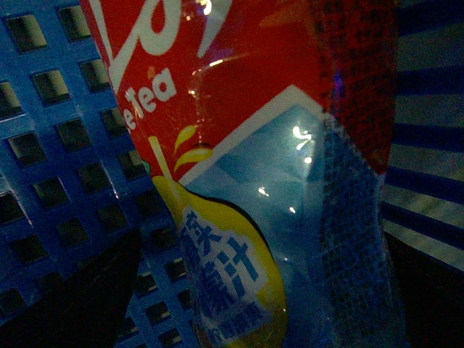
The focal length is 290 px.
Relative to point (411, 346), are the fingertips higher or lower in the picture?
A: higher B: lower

A

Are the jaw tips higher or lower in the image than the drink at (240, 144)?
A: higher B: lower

B

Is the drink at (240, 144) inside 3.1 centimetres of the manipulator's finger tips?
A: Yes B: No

B

